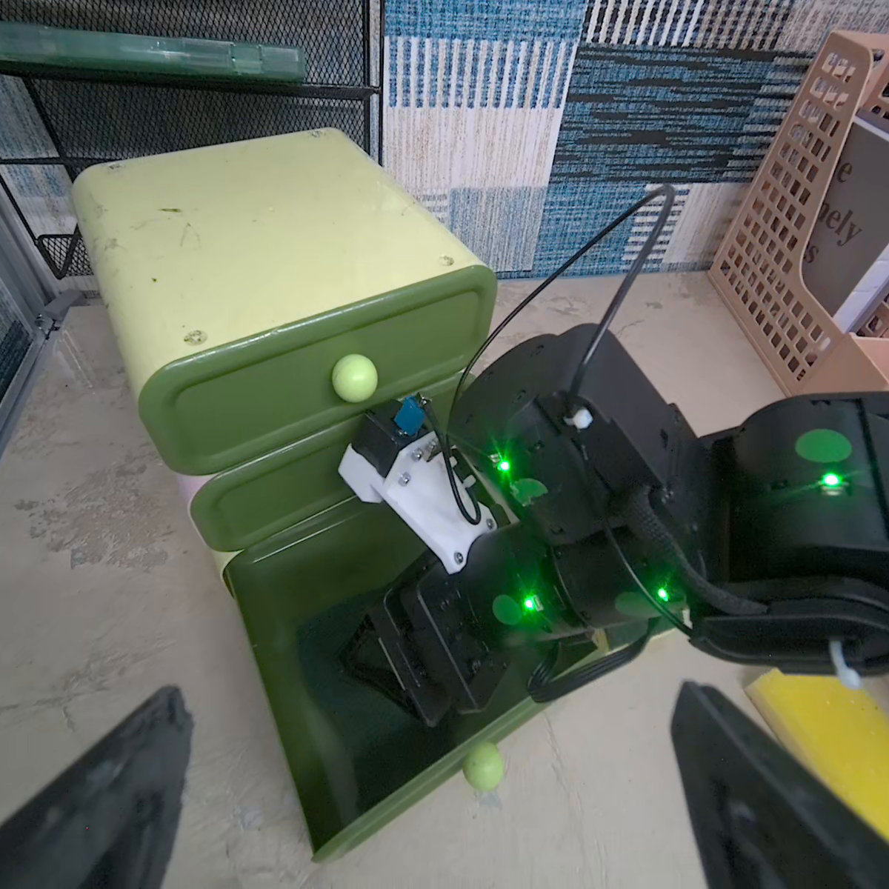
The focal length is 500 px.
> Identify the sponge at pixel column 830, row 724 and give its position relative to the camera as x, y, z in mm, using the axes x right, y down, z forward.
(265, 185, 336)
